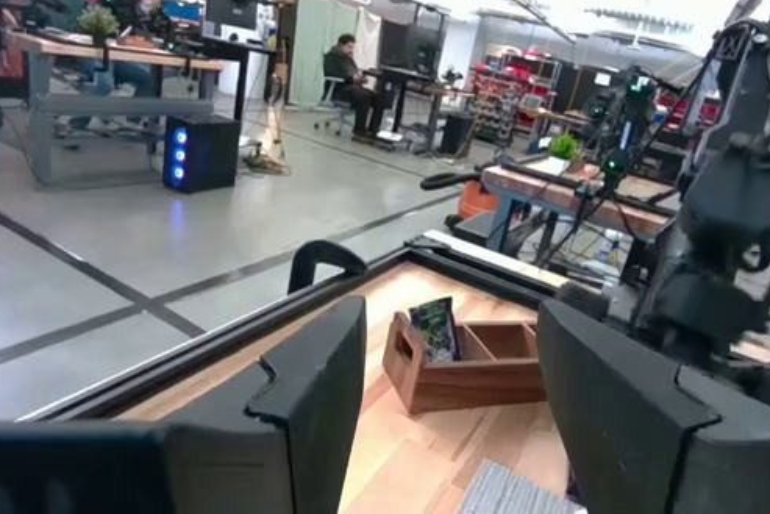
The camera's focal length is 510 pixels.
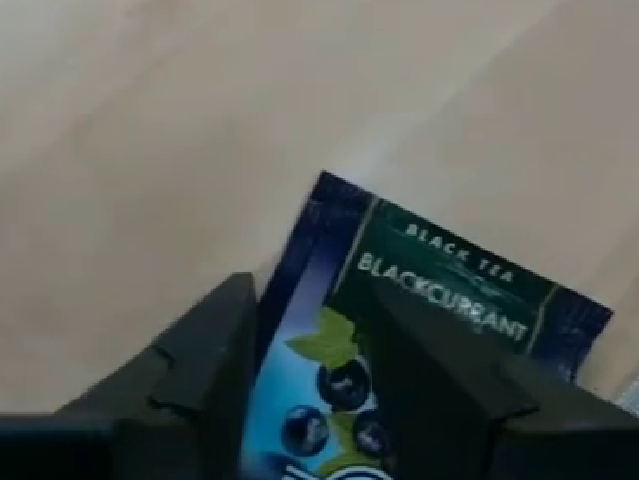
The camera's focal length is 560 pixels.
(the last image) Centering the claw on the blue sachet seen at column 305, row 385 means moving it 0.3 cm to the left and 1.0 cm down.
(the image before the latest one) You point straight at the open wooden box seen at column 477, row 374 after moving 4.6 cm to the right and 23.1 cm down.
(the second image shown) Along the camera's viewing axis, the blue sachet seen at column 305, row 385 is 10.2 cm out.
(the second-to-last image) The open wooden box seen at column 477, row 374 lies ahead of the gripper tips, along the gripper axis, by 31.1 cm.
